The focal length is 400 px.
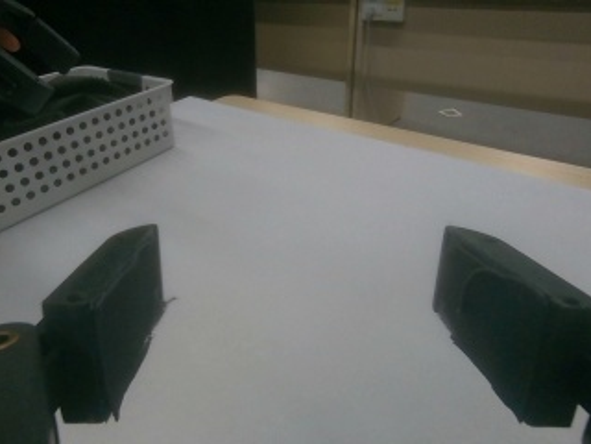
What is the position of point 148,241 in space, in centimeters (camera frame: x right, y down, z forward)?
(-3.2, 0.4, 8.4)

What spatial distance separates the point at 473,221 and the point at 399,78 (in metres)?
1.566

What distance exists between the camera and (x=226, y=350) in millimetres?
261

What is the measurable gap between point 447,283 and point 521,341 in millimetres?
20

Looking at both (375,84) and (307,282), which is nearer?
(307,282)

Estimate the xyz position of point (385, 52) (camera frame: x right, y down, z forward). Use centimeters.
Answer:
(38.2, -72.9, 176.4)

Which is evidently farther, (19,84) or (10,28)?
(10,28)

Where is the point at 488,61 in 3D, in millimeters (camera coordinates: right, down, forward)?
(721, -601, 1568)

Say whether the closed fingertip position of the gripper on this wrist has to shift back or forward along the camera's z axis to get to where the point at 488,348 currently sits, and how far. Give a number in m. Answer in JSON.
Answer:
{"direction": "back", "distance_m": 0.032}

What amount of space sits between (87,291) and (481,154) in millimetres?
552

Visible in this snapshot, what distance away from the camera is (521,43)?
148.5 centimetres

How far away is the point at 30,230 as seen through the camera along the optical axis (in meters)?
0.366

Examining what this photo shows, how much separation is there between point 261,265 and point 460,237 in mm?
250

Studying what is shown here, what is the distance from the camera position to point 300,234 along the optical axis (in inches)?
14.32

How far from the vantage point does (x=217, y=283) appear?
31.0 cm

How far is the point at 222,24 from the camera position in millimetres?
1146

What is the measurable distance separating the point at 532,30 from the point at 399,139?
1.226 m

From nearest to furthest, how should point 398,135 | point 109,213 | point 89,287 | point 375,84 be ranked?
point 89,287 → point 109,213 → point 398,135 → point 375,84

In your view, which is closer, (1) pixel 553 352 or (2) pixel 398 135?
(1) pixel 553 352

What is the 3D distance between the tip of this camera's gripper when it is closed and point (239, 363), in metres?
0.167

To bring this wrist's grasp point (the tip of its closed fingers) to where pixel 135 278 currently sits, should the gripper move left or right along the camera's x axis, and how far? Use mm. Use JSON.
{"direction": "left", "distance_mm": 30}

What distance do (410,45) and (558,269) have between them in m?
1.586

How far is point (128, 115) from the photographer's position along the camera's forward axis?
0.446 metres

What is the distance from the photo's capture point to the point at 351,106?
2004mm

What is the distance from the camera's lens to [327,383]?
24.2 centimetres

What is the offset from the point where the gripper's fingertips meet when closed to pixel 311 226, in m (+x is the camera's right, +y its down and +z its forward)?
(0.014, -0.002, 0.260)

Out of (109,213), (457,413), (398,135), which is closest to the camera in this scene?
(457,413)
